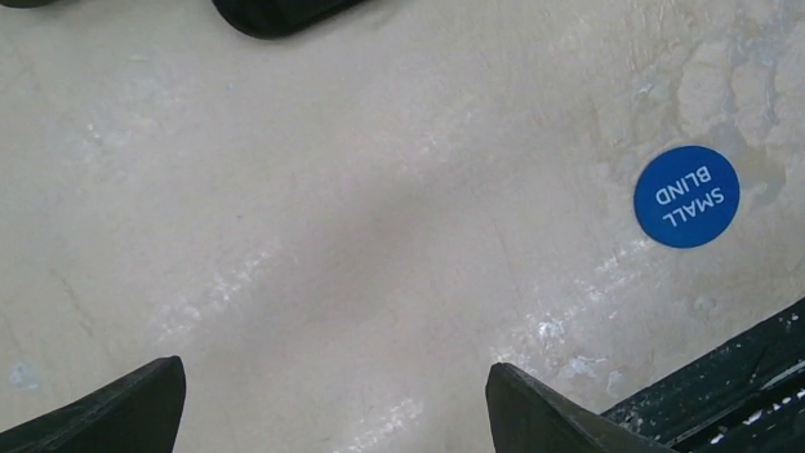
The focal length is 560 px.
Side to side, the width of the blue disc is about 4.9 centimeters.
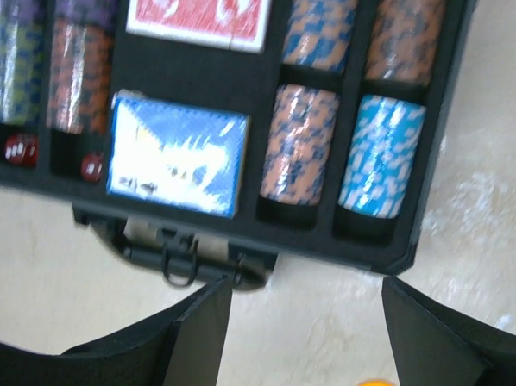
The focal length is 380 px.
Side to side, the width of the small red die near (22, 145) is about 2.2 centimeters.
